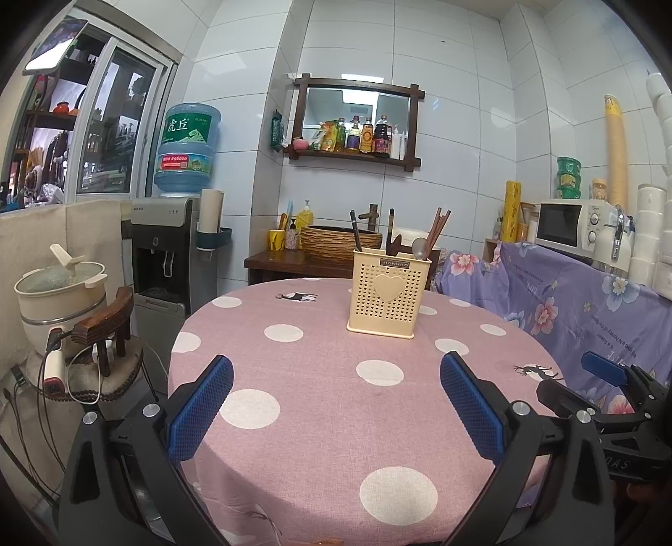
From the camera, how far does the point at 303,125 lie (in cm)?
132.6

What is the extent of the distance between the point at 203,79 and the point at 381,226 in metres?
1.327

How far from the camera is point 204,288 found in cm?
103.8

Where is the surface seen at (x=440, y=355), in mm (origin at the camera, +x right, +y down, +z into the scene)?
(188, 133, 427)

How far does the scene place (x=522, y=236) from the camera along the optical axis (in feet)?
3.781

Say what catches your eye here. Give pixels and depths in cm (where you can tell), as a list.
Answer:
- water bottle (187, 145)
- spoon (417, 247): 48.3 cm

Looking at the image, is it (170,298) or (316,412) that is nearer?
(316,412)

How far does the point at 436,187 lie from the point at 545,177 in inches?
27.24

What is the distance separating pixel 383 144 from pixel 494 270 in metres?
0.850

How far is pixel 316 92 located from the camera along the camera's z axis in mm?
1265

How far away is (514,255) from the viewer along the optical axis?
1091 millimetres

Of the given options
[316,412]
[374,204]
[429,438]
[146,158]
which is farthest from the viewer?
[374,204]

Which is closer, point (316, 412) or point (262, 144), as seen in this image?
point (316, 412)

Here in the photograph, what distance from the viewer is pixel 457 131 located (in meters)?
1.263

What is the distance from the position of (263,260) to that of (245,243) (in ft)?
0.461

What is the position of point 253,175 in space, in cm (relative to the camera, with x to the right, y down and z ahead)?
(-36.6, -46.7, 102.7)

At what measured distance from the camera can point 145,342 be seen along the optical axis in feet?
3.085

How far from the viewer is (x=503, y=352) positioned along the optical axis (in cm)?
43.5
